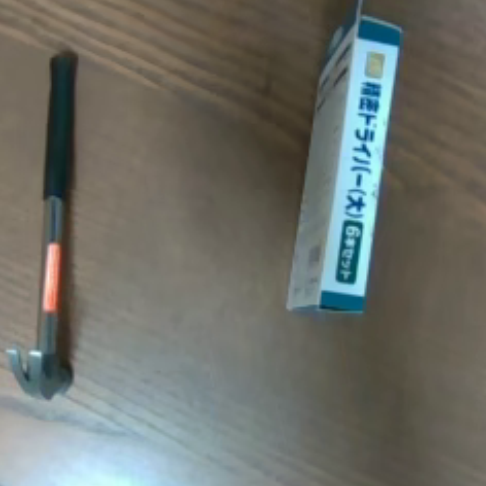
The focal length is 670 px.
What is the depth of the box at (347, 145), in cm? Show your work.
Actual span ~ 13.4 cm
Edges: (324, 310), (366, 16)
Apparent span = sqrt((366 - 324)**2 + (310 - 16)**2) = 297 px
Distance = focal length * actual span / apparent span = 670 * 13.4 / 297 = 30.2 cm
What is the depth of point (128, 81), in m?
0.376
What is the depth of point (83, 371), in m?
0.366
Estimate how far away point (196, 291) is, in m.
0.371
